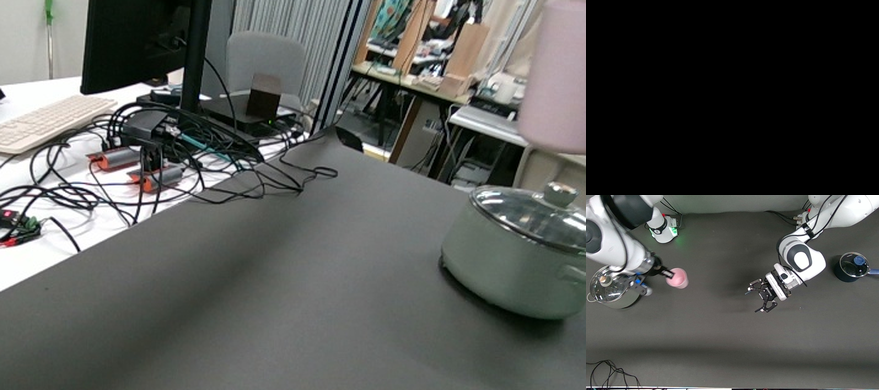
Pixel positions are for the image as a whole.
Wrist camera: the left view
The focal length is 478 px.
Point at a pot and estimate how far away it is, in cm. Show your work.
Position in the image: (530, 255)
Edge pixels: (499, 306), (569, 189)
Apparent size = sqrt((569 - 499)^2 + (306 - 189)^2) = 136 px
Actual size: about 21.3 cm
Distance = focal length * actual size / apparent size = 478 * 21.3 / 136 = 74.9 cm
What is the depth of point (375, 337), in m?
0.652
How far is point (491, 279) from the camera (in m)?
0.756
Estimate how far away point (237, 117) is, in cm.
122.8
